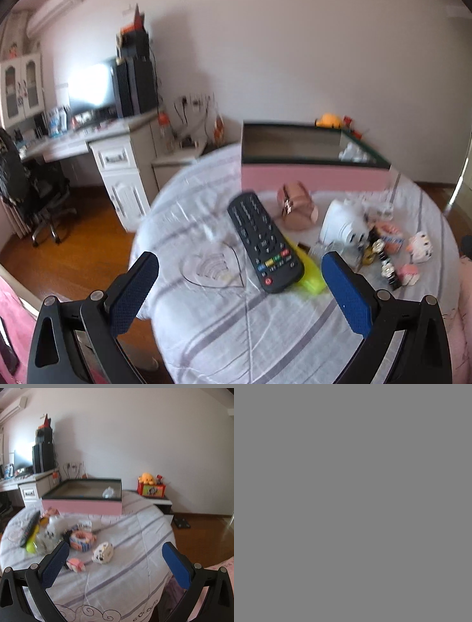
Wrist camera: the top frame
Question: Checking: how far is the bed seen at (243, 331) from my camera right now (cm)?
Answer: 13.4 cm

Question: Checking: how far is the pink pouch seen at (296, 206) from my camera right now (cm)?
Answer: 22.2 cm

Question: Checking: how far is the black remote control seen at (264, 242) from my camera right now (cm)?
Answer: 19.9 cm

Question: Checking: how far is the surface at (193, 74) from my camera right now (cm)?
Answer: 116.7 cm

Question: Checking: how far is the desk seen at (83, 142) from my camera right now (cm)?
Answer: 85.0 cm

Question: Checking: how far is the surface at (380, 307) from my camera right now (cm)?
Answer: 5.2 cm

Question: Which is the more distant of the surface at (172, 67) and the surface at (166, 267)?
Answer: the surface at (172, 67)

Question: How far does the camera sit from the surface at (334, 123) (cm)?
Answer: 114.1 cm

